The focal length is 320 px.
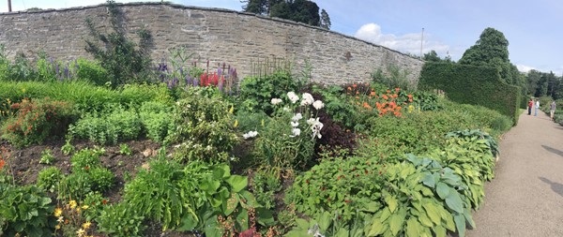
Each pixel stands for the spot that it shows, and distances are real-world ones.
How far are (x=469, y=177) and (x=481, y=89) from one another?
41.1 ft

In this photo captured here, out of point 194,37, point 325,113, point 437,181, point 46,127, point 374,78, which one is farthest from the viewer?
point 374,78

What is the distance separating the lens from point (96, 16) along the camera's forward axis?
8859mm

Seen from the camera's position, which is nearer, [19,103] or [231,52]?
[19,103]

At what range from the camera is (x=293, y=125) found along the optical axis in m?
4.04

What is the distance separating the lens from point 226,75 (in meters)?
8.49

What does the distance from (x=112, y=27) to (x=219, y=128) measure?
274 inches

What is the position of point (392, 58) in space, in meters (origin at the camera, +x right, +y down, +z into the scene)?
(4.97, -2.69, 14.16)

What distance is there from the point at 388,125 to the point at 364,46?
757 centimetres

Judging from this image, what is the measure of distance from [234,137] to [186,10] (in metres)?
6.03

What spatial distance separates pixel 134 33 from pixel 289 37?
14.6 ft

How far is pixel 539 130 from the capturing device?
509 inches

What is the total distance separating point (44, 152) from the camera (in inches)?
149

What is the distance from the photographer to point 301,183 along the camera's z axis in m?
3.65

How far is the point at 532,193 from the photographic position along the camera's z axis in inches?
193

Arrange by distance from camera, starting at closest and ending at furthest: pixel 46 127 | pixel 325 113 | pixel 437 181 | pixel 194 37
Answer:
1. pixel 437 181
2. pixel 46 127
3. pixel 325 113
4. pixel 194 37

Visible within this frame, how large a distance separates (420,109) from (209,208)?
985 cm

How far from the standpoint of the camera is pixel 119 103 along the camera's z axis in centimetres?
529

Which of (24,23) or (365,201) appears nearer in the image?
(365,201)

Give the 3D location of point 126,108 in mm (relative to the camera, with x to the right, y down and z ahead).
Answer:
(-2740, -182, 5590)

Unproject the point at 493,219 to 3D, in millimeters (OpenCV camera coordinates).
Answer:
(2586, 1238, 3871)

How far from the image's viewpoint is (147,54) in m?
8.66

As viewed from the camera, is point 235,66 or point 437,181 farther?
point 235,66
